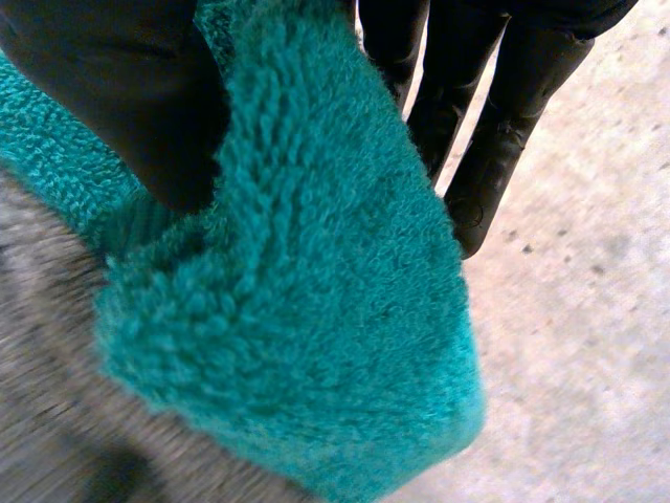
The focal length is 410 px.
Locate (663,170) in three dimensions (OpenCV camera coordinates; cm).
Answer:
(34.6, -8.1, 42.6)

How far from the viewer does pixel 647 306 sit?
0.429m

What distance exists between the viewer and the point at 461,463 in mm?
475

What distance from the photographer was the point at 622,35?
43.6cm

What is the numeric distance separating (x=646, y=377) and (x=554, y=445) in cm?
12.0

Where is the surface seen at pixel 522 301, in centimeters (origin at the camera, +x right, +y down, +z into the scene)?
(21.4, 5.9, 46.0)

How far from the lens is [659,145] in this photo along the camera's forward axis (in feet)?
1.399

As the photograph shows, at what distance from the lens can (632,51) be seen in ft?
1.421

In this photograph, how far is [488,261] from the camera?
46.9cm

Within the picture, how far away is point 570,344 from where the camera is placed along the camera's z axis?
447mm

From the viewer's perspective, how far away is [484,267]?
0.470 meters

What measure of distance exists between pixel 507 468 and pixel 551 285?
0.701 feet

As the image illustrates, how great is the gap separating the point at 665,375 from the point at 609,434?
8.4cm

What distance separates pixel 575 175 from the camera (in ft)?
1.465

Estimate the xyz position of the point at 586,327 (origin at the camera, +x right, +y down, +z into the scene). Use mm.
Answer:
(277, 86, 443)

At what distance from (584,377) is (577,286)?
99 mm

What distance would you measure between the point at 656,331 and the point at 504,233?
0.183 m

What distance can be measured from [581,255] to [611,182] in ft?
0.272
